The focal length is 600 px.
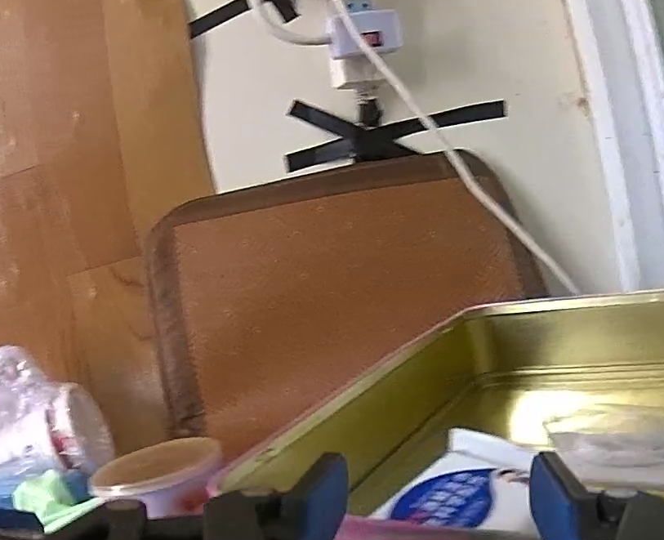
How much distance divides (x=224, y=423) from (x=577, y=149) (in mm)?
459

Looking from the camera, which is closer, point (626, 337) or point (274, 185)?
point (626, 337)

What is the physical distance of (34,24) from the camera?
55.6 cm

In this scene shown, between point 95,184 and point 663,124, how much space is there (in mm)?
576

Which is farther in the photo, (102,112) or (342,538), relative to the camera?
(102,112)

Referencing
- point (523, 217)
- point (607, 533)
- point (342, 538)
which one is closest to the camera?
point (607, 533)

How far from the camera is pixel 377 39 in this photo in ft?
1.74

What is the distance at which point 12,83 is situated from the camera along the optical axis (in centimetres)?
55.9

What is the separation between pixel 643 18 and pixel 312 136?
0.36 m

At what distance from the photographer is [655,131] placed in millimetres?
558

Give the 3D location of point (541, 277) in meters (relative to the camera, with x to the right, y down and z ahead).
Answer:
(0.214, 0.006, 0.598)

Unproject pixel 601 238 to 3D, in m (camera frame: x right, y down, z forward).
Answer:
(0.291, -0.037, 0.617)

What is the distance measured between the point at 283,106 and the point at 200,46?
10.9cm

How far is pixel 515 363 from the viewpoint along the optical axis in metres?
0.45

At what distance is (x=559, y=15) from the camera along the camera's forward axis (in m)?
0.61

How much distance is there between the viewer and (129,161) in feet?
1.89

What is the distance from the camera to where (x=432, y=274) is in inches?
21.86

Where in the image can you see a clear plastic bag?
[656,448]
